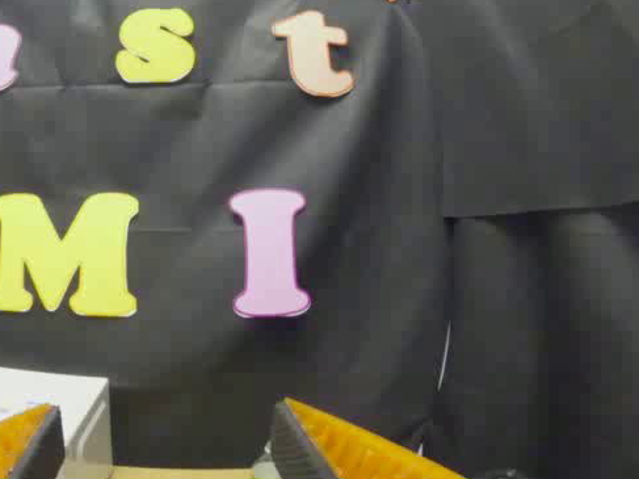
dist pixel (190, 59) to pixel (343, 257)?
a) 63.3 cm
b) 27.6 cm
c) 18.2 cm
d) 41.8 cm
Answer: a
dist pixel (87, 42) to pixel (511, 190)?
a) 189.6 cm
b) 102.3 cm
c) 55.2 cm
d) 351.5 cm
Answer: b
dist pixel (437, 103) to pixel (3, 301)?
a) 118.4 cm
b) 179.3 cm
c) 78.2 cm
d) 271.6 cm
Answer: a
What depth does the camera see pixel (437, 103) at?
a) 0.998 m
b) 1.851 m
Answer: a
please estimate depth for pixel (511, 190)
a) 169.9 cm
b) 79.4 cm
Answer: b
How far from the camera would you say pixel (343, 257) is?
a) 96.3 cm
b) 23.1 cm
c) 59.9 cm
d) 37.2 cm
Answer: a
